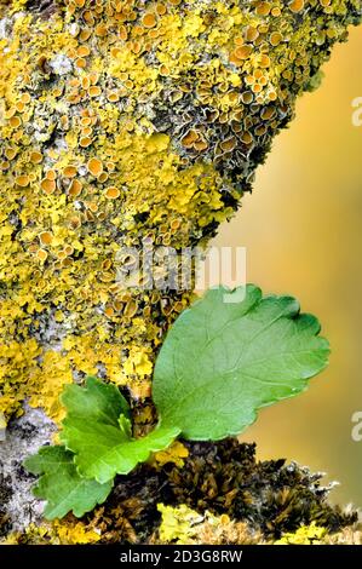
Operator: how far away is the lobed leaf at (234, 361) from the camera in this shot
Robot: around 222 mm
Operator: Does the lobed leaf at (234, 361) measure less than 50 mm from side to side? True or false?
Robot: true
